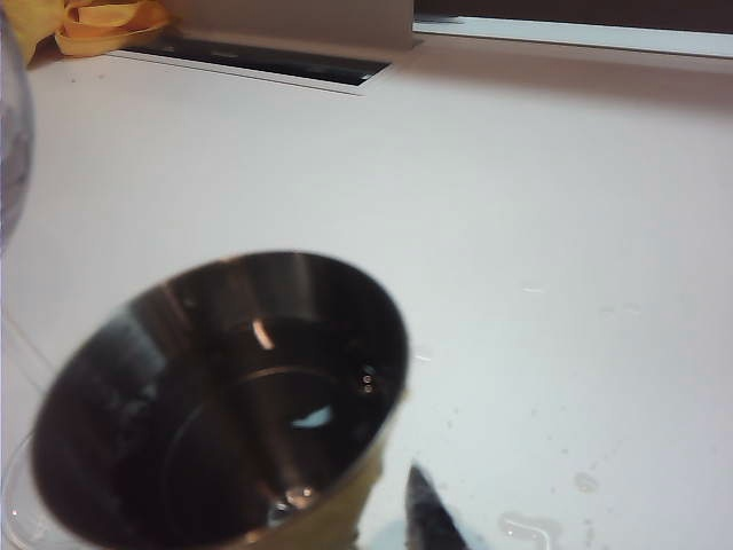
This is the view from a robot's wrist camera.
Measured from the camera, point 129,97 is 49.5 cm away.
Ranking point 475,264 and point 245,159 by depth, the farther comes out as point 245,159.
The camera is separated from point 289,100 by 44.8 cm.
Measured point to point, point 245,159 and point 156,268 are 12.0 cm apart.
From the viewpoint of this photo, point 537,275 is 24.7 cm away.
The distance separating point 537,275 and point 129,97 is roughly 42.9 cm.
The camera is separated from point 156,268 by 28.5 cm.
